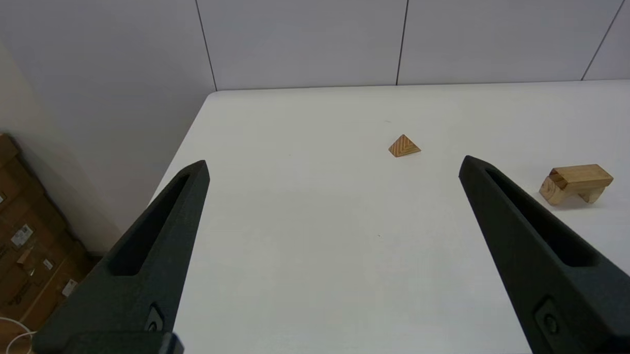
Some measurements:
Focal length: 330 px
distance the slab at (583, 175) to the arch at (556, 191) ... 36 millimeters.
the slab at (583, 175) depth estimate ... 421 millimeters.
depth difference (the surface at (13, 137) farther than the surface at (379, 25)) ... 227 millimeters.
